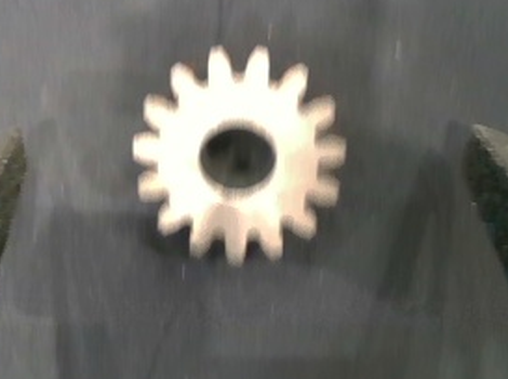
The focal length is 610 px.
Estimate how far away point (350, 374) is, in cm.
15.6
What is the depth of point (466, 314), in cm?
14.9
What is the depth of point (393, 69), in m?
0.14
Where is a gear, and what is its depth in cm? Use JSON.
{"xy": [237, 156], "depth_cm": 14.5}
